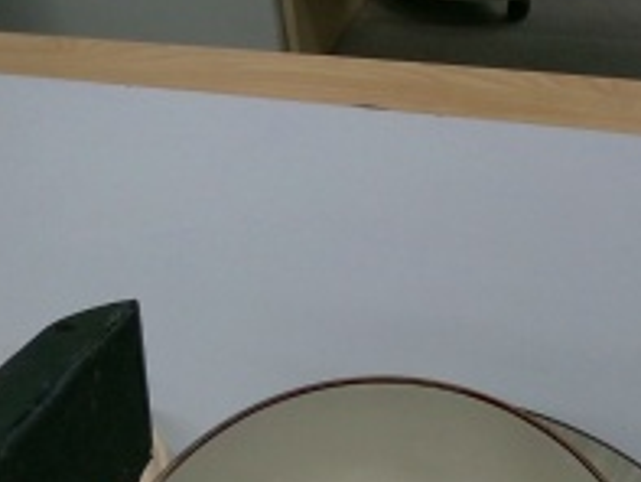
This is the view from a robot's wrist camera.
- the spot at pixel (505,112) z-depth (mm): 425
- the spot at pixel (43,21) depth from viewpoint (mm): 1673
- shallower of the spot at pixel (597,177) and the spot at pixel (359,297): spot at pixel (359,297)
